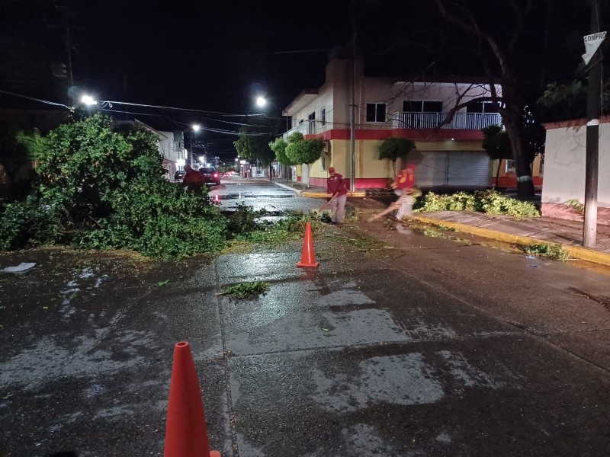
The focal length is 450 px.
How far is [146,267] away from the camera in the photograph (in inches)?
299

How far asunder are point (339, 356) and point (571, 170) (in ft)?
32.1

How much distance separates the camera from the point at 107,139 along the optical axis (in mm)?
9977

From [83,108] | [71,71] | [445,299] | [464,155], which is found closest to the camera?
[445,299]

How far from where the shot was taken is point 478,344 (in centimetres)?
430

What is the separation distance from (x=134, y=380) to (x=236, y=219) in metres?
7.70

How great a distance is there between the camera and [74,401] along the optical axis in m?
3.38

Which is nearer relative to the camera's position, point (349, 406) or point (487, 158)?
point (349, 406)

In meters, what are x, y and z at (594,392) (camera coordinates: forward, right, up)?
(3.41, 2.21, -1.25)

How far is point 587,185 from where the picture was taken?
8.08 meters

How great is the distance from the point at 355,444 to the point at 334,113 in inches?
1042

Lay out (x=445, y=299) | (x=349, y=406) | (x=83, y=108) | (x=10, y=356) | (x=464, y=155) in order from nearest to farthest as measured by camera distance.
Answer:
(x=349, y=406), (x=10, y=356), (x=445, y=299), (x=83, y=108), (x=464, y=155)

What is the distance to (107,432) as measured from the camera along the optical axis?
2.98m

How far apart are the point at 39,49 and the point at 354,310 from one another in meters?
24.4

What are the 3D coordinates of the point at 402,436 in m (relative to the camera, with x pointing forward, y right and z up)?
(2.91, 0.63, -1.35)

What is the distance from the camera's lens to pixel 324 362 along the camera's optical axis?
3.98 m

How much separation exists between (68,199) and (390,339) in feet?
26.6

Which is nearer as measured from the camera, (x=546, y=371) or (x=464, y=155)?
(x=546, y=371)

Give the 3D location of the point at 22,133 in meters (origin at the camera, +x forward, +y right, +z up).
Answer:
(17.08, -10.78, 3.62)

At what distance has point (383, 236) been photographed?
1059 centimetres

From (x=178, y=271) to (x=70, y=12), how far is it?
59.5 feet

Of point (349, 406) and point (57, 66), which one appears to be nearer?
point (349, 406)

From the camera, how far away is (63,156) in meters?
9.78
